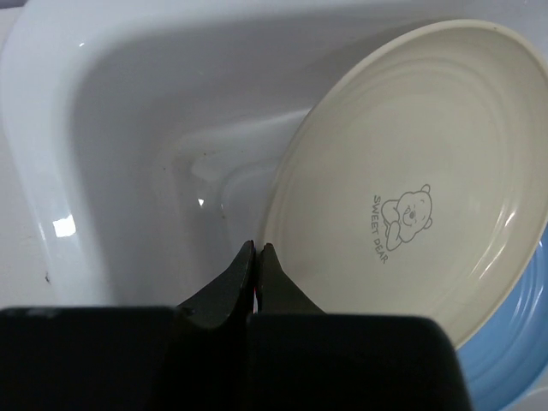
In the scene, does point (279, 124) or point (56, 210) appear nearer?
point (56, 210)

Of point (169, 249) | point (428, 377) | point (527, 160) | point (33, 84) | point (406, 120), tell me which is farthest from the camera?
point (169, 249)

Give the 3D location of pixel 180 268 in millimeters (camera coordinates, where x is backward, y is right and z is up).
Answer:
(-241, -67, -44)

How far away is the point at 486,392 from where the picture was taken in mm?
244

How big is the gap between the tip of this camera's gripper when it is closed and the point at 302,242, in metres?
0.02

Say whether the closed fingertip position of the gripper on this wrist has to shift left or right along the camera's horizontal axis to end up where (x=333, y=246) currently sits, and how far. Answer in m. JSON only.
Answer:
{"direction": "right", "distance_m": 0.036}

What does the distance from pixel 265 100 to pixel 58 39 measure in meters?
0.14

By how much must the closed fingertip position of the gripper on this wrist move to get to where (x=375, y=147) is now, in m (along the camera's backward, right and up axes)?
(-0.008, 0.054, 0.046)

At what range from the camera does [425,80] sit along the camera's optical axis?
149mm

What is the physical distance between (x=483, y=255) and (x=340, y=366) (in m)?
0.22

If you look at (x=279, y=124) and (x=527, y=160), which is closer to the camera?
(x=527, y=160)

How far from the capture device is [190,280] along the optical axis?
0.796 ft

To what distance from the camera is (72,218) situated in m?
0.10

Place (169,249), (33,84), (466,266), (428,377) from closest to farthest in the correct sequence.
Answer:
(428,377) → (33,84) → (466,266) → (169,249)

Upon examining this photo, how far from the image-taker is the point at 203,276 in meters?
0.24

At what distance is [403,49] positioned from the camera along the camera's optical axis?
132 millimetres

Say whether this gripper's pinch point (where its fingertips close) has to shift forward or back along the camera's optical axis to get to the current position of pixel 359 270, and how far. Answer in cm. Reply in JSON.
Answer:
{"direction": "forward", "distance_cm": 3.0}

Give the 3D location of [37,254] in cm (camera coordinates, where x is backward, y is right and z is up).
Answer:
(-22.2, -15.8, -3.2)

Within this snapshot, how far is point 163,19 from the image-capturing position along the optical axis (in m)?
0.10

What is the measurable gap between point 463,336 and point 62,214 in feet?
0.75

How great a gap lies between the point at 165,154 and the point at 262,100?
76 millimetres

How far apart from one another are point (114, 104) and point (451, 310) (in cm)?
22.0

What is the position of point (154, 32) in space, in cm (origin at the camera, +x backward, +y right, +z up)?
(-9.7, -3.4, 5.1)

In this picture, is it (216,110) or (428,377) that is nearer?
(428,377)

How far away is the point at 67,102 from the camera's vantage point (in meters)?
0.09

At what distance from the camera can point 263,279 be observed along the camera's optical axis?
99mm

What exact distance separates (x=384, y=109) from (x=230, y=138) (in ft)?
0.40
